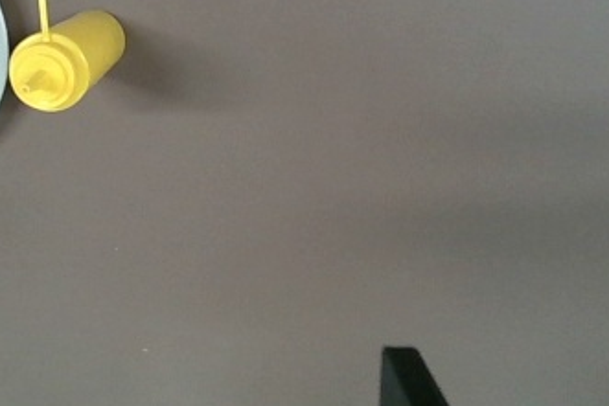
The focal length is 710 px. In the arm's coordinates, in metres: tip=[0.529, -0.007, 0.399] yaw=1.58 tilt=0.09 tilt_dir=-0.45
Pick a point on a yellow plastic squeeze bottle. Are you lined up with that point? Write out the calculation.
Yellow plastic squeeze bottle: pixel (56, 65)
Going straight down, the gripper lands at: (226, 81)
Error right in the picture ≈ -0.092 m
Error up in the picture ≈ 0.035 m
Picture right, in the arm's axes = (cos(yaw), sin(yaw)) = (cos(1.58), sin(1.58)) = (-0.009, 1.000)
Picture up, in the arm's axes = (-sin(yaw), cos(yaw)) = (-1.000, -0.009)
Move = error right × picture right + error up × picture up = -0.092 × (-0.009, 1.000) + 0.035 × (-1.000, -0.009) = (-0.034, -0.092) m
Target = tip + move = (0.529, -0.007) + (-0.034, -0.092) = (0.495, -0.099) m
Length of the move = √((-0.034)² + (-0.092)²) = 0.098 m
Lined up (within 0.02 m)? 0.098 ≥ 0.02, so no
